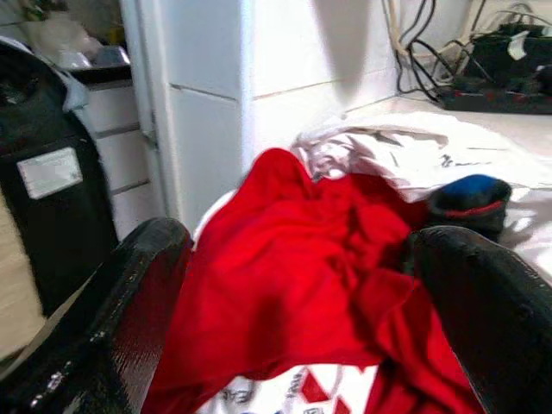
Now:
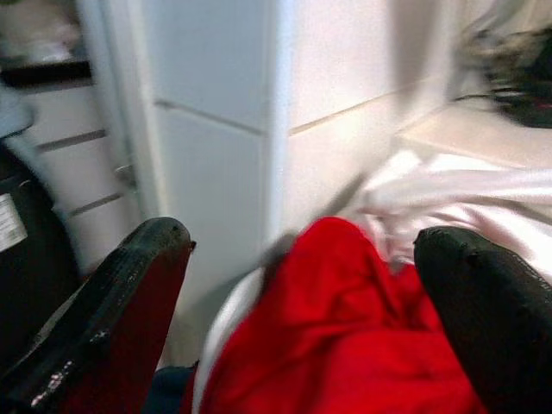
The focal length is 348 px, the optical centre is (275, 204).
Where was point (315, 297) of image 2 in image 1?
[263, 191]
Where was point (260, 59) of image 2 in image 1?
[231, 53]
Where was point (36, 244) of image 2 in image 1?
[88, 185]
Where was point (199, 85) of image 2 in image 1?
[198, 72]
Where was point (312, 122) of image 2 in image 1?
[269, 94]
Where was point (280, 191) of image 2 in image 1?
[249, 138]
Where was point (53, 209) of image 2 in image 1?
[99, 161]
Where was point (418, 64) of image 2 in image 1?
[358, 62]
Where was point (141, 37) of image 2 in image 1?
[162, 43]
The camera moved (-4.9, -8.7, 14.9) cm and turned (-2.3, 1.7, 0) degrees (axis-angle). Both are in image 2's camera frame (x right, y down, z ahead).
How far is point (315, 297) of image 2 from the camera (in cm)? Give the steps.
Match in image 1: (263, 191)
Lens distortion: small
Without the rotation = (263, 191) rotated by (2.3, -1.7, 0) degrees = (253, 177)
Parallax in y = 177 − 297 = -120 px
Pixels from centre = 177 − 204 = -27 px
Depth = (focal length × move down − pixels from centre × move ahead) / parallax = (348 × (-8.7) − (-27) × 14.9) / (-120) = (-3027.6 − (-402.3)) / (-120) = -2625.3 / (-120) = 21.9 cm
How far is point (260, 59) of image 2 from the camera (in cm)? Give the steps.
Match in image 1: (231, 53)
Lens distortion: small
Without the rotation = (231, 53) rotated by (2.3, -1.7, 0) degrees = (220, 35)
Parallax in x = 220 − 260 = -40 px
Pixels from centre = 220 − 275 = -55 px
Depth = (focal length × move right − pixels from centre × move ahead) / parallax = (348 × (-4.9) − (-55) × 14.9) / (-40) = (-1705.2 − (-819.5)) / (-40) = -885.7 / (-40) = 22.1 cm
